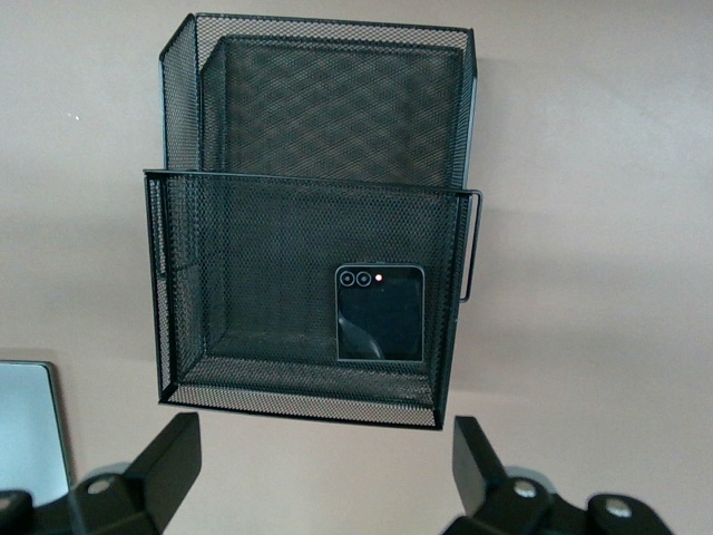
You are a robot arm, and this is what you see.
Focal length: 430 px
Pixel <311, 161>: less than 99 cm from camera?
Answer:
Yes
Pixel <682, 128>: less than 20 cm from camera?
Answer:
No
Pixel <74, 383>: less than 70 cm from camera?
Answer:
Yes
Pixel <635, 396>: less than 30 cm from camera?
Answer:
No
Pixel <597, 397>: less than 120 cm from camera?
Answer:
Yes
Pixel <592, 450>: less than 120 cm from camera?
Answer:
Yes
